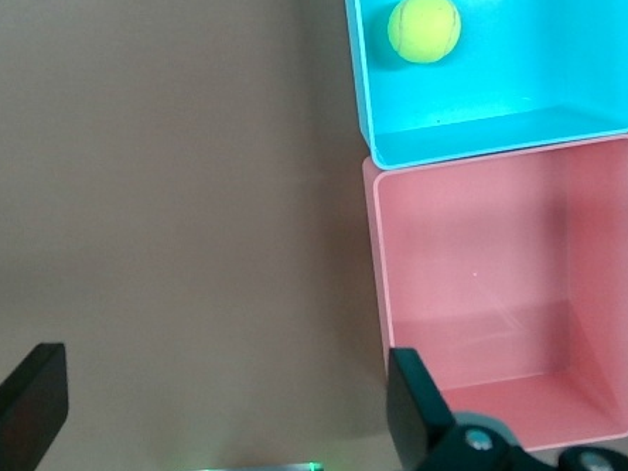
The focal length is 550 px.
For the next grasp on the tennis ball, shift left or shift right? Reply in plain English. I'm going with right.
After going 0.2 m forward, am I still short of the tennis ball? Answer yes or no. Yes
